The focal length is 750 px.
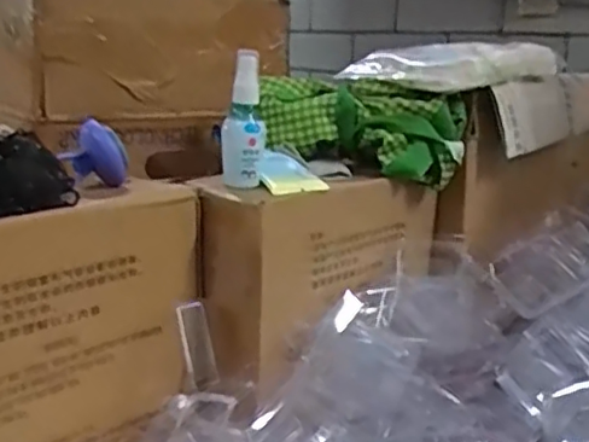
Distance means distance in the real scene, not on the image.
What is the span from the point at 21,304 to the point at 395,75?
0.440 m

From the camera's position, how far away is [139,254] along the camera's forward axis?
62.3cm

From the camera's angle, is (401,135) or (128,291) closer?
(128,291)

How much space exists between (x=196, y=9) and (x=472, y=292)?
454mm

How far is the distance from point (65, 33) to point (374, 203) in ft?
1.229

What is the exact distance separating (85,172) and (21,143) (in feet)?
0.326

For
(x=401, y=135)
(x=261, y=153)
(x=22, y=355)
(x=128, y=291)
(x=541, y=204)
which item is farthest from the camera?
(x=541, y=204)

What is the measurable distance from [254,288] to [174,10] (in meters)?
0.391

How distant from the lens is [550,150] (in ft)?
2.963

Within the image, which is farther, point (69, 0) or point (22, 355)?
point (69, 0)

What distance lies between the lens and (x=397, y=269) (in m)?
0.767

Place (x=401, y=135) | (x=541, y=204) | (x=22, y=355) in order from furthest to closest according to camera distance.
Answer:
(x=541, y=204)
(x=401, y=135)
(x=22, y=355)

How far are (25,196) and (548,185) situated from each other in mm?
620

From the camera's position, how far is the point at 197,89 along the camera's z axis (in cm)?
90.4

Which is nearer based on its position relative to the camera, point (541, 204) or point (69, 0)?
point (69, 0)

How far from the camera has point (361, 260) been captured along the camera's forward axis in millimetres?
748

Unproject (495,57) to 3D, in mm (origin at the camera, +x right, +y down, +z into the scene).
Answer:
(205, -167, 772)

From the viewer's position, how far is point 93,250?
58.3 centimetres

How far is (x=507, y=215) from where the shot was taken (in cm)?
86.1

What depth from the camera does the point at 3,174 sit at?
0.548 m

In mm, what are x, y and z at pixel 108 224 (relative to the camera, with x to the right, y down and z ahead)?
(-149, 2, 597)

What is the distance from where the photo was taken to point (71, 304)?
579mm

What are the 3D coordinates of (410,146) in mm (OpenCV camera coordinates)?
(118, -75, 761)
